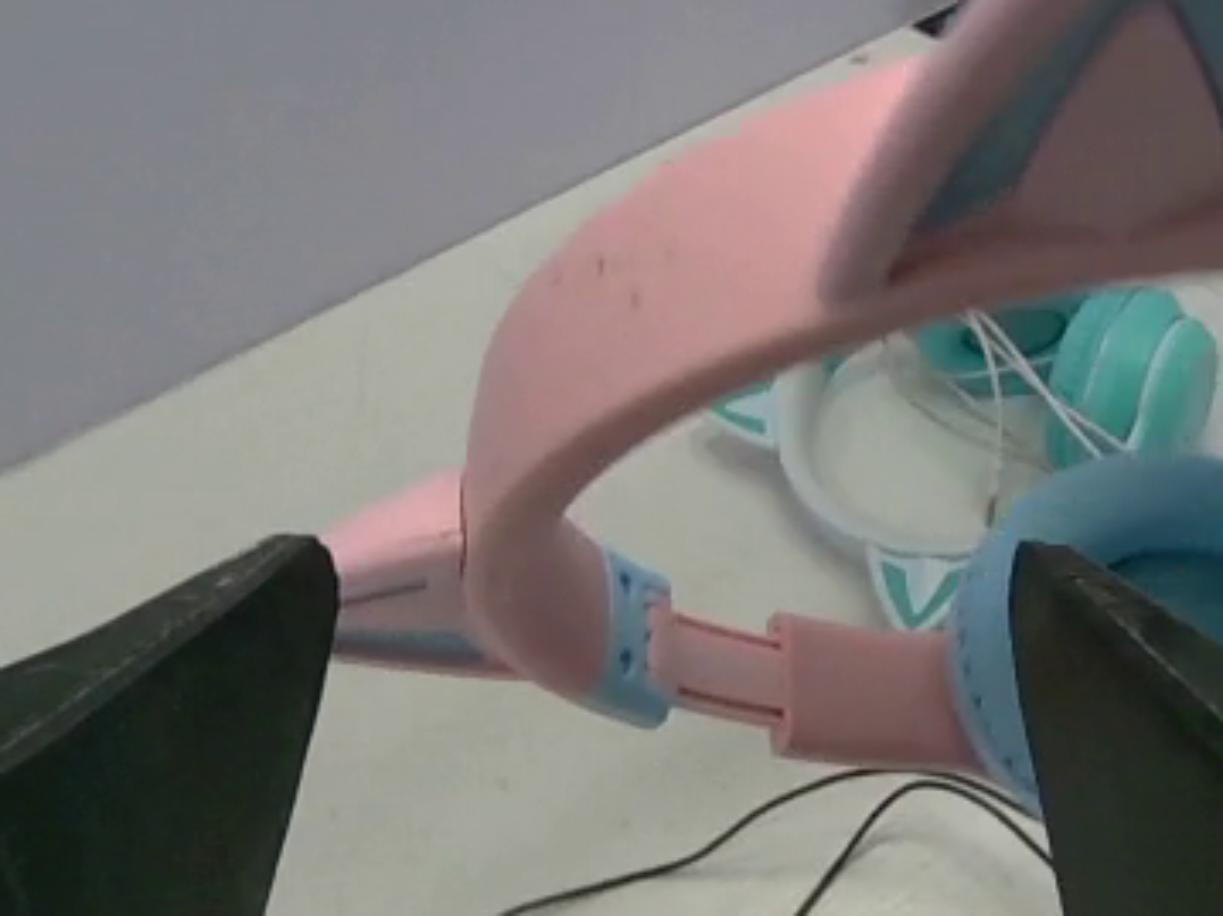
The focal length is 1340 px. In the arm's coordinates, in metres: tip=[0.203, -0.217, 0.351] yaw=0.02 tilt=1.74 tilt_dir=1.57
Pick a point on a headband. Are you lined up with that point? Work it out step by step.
Headband: at (604, 291)
Where the gripper would land if lowered straight down: (665, 571)
Error right in the picture ≈ -0.003 m
Error up in the picture ≈ 0.017 m
Picture right, in the arm's axes = (cos(yaw), sin(yaw)) = (cos(0.02), sin(0.02)) = (1.000, 0.020)
Picture up, in the arm's axes = (-sin(yaw), cos(yaw)) = (-0.020, 1.000)
Move = error right × picture right + error up × picture up = -0.003 × (1.000, 0.020) + 0.017 × (-0.020, 1.000) = (-0.003, 0.017) m
New position = tip + move = (0.203, -0.217) + (-0.003, 0.017) = (0.200, -0.200) m
Length of the move = √((-0.003)² + 0.017²) = 0.017 m
Lined up (within 0.02 m)? 0.017 < 0.02, so yes
